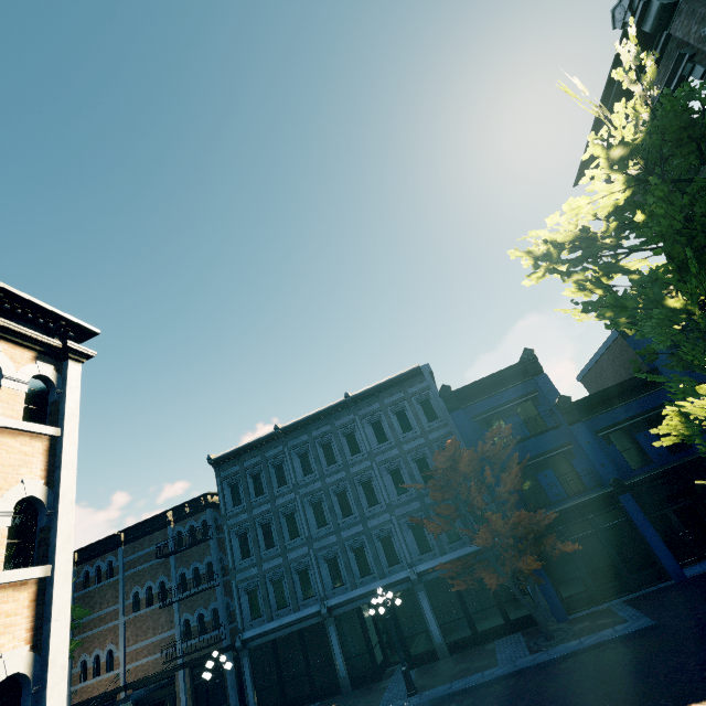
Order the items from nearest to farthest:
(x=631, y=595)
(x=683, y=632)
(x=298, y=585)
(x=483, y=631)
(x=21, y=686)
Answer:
(x=21, y=686), (x=683, y=632), (x=631, y=595), (x=483, y=631), (x=298, y=585)

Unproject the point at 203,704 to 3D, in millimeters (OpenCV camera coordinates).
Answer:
(-8231, 19346, 19438)

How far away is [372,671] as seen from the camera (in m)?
16.8

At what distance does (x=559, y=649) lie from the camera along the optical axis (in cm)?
1281

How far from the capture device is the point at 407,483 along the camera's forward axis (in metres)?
19.7

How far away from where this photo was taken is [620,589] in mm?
15078

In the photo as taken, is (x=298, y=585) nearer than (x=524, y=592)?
No

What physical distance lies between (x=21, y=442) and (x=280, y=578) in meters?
17.3

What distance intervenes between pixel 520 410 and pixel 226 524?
1851cm

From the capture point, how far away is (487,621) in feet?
53.7

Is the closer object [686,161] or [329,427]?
[686,161]

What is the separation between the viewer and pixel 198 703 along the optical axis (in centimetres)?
1953

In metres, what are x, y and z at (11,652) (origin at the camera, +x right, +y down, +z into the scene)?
(-4.93, 4.32, 5.09)

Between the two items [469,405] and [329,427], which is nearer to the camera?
[469,405]

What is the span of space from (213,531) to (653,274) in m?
25.4

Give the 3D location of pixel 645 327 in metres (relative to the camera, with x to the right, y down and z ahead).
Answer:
(4.66, -0.41, 5.62)

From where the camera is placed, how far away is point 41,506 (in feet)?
20.9

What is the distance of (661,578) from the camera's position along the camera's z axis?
48.7ft

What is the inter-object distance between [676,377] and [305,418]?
61.8ft

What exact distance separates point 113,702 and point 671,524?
102 ft

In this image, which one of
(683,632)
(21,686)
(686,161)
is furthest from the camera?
(683,632)

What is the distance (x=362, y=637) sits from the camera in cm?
1745

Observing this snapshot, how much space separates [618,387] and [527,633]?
12.1 m
